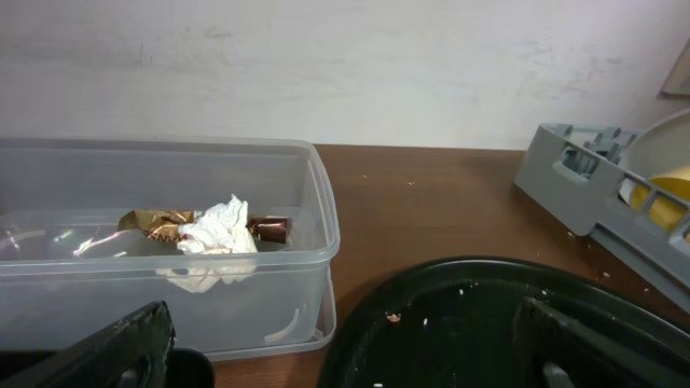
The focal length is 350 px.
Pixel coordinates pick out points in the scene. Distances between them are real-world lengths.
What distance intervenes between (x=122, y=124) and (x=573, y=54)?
0.801 m

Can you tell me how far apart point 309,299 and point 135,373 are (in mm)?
161

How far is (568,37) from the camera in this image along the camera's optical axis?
628 millimetres

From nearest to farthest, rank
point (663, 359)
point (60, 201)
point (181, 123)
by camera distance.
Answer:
1. point (663, 359)
2. point (60, 201)
3. point (181, 123)

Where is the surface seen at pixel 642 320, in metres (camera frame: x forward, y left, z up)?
(0.328, -0.280, -0.119)

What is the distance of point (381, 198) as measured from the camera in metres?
0.495

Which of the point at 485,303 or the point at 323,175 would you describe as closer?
the point at 323,175

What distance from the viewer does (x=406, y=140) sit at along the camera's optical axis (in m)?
0.670

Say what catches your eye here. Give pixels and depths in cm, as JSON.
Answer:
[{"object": "tub", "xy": [313, 171], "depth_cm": 31.9}]

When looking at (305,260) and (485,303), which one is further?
(485,303)

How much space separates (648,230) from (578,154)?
137mm

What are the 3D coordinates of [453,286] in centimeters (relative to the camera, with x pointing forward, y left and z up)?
(34.7, -10.7, -9.1)

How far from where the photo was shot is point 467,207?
0.502 m

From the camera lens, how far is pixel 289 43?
543 mm

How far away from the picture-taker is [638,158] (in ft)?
1.470

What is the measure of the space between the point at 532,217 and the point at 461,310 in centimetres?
25.0

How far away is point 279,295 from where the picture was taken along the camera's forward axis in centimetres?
22.5

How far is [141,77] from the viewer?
1.728 ft
